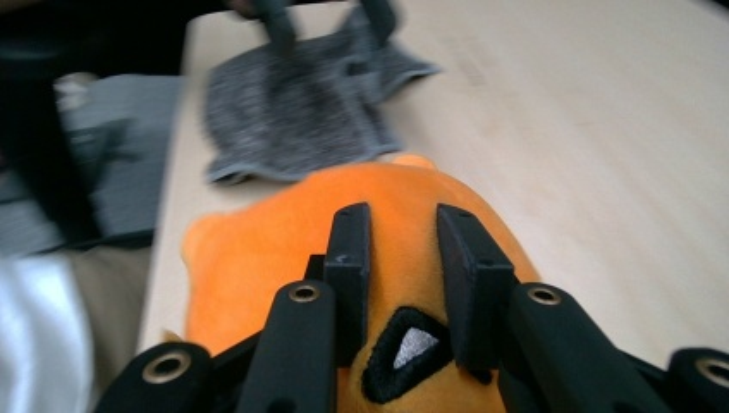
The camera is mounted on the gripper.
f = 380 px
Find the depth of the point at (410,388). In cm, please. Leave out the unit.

7.4

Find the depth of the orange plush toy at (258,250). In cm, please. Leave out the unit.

9.8

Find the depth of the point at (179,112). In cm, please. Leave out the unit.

31.3

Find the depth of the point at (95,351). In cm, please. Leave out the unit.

26.9

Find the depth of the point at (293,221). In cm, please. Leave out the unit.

10.5

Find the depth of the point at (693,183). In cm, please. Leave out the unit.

26.2

